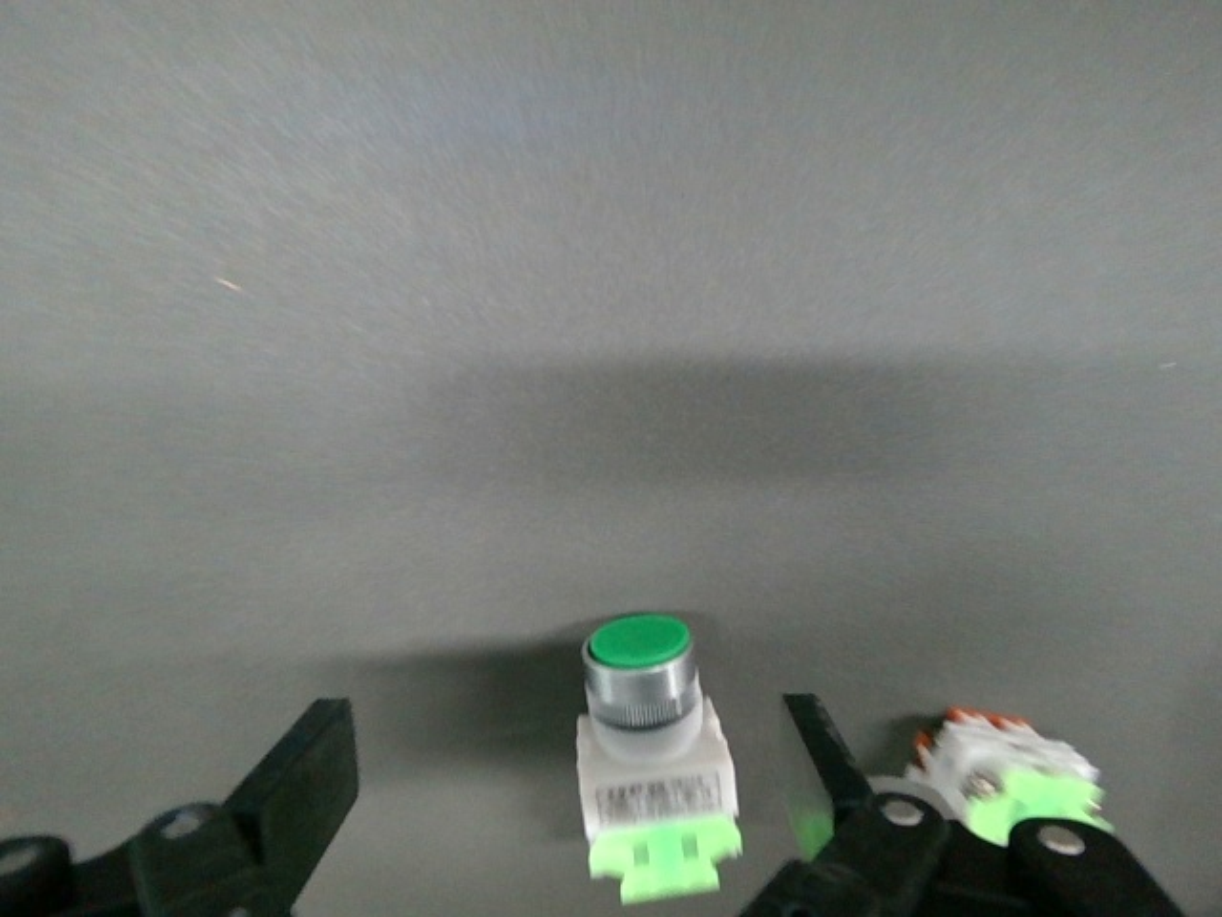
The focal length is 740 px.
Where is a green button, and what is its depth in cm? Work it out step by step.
Position in the image: (638, 640)
Endpoints: (590, 640), (690, 640)
Span in pixels = 690 - 590 = 100 px
True span ≈ 2.4 cm
Distance = focal length × true span / span in pixels = 740 × 2.4 / 100 = 17.8 cm
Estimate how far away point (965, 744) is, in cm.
18.6
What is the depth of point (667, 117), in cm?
16.4
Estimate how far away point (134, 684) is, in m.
0.19
